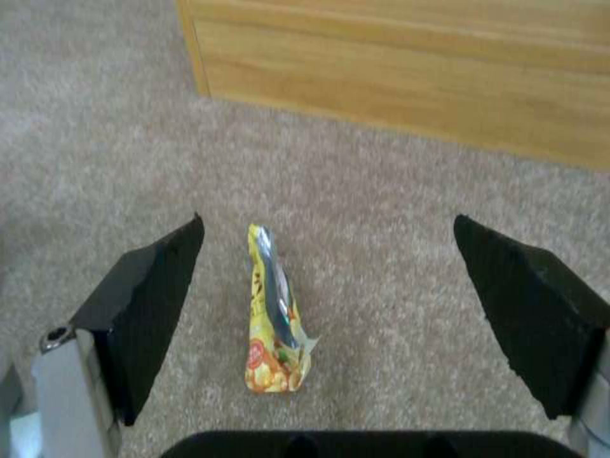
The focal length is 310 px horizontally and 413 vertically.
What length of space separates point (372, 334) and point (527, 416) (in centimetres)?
9.8

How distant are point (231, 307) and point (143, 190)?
5.12 inches

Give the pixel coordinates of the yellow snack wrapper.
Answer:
(274, 312)

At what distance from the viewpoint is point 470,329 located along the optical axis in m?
0.210

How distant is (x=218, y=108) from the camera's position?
328mm

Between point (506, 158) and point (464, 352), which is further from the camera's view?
point (506, 158)

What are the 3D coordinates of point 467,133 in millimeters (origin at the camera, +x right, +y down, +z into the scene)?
(147, -65, 280)

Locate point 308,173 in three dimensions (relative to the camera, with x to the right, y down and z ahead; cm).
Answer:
(0.2, -3.7, 28.1)

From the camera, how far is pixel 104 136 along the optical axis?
0.316 metres

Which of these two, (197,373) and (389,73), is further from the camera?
(389,73)

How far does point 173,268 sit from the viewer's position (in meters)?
0.101

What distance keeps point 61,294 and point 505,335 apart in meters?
0.289

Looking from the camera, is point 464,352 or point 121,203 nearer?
point 464,352

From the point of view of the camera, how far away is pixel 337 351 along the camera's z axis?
208 mm

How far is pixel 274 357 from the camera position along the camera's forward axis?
0.195 m

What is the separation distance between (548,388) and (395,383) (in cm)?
12.4

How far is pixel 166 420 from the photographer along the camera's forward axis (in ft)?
0.638

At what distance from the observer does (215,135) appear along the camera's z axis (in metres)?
0.310
